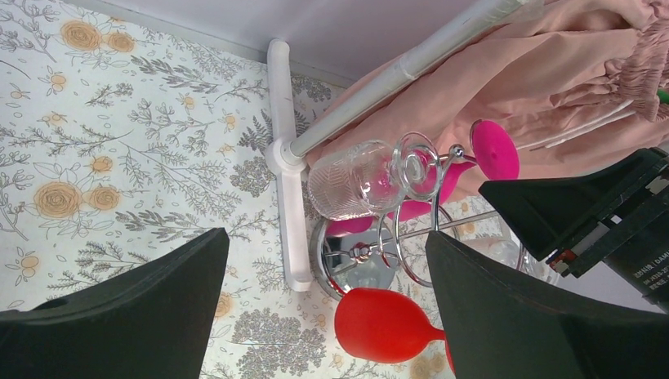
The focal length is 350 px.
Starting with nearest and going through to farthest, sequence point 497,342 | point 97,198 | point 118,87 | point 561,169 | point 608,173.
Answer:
point 497,342
point 608,173
point 97,198
point 118,87
point 561,169

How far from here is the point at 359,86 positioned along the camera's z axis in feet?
1.293

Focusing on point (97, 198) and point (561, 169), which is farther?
point (561, 169)

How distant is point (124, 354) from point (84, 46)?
0.471 meters

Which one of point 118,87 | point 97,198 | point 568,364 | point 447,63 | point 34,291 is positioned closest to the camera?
point 568,364

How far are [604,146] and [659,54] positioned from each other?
7.93 inches

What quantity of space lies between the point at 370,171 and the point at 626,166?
173 millimetres

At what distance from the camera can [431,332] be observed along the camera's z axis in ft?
1.119

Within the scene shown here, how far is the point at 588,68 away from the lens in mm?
279

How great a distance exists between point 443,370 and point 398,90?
1.544 ft

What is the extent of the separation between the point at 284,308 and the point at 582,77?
40.9cm

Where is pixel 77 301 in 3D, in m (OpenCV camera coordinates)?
(-0.055, 0.024, 0.074)

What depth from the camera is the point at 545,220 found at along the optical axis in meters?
0.271

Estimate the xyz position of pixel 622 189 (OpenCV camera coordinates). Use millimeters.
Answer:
(186, 0, 225)

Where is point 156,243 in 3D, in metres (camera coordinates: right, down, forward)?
(-0.205, 0.062, 0.400)

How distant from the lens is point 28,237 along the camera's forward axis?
0.342 m

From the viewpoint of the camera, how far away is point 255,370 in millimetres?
419

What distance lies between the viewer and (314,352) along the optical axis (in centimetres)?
46.3

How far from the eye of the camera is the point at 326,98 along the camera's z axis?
590 millimetres

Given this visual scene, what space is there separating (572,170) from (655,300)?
384mm

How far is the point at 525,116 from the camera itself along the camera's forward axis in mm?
433

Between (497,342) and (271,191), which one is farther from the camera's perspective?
(271,191)

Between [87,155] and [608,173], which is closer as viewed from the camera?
[608,173]
